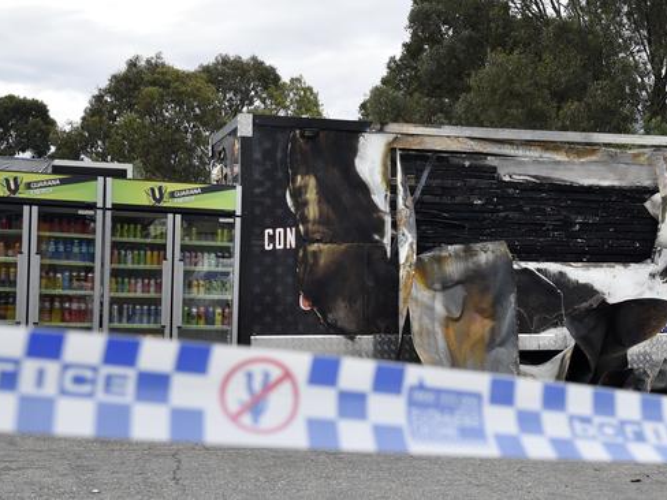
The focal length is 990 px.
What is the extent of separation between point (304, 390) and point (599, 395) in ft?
3.71

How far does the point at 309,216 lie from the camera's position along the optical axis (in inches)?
342

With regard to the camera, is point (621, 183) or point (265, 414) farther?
point (621, 183)

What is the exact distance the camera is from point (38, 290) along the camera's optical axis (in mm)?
9512

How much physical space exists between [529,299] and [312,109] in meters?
29.6

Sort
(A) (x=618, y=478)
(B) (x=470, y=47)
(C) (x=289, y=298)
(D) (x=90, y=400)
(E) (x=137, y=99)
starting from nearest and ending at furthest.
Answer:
(D) (x=90, y=400) → (A) (x=618, y=478) → (C) (x=289, y=298) → (B) (x=470, y=47) → (E) (x=137, y=99)

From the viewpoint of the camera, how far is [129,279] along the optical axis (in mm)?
9846

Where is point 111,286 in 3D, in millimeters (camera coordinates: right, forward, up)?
(-2171, 9751, -354)

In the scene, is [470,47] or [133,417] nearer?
[133,417]

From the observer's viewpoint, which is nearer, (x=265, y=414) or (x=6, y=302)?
(x=265, y=414)

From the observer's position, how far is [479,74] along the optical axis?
25.7 metres

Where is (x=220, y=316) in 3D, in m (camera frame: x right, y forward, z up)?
(-1.13, 9.92, -0.66)

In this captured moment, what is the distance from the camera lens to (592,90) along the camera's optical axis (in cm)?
2466

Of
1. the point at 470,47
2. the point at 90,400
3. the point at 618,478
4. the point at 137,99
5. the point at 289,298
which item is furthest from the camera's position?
the point at 137,99

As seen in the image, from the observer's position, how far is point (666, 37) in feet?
83.9

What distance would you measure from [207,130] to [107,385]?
39.4m

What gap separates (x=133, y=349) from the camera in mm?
2889

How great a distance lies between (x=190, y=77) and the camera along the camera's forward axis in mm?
42143

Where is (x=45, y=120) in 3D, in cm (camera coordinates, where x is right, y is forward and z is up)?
(-1546, 5375, 695)

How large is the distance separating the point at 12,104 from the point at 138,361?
52664mm

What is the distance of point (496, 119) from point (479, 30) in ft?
15.8

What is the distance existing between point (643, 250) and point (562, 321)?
1.09 meters

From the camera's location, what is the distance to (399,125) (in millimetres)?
8748
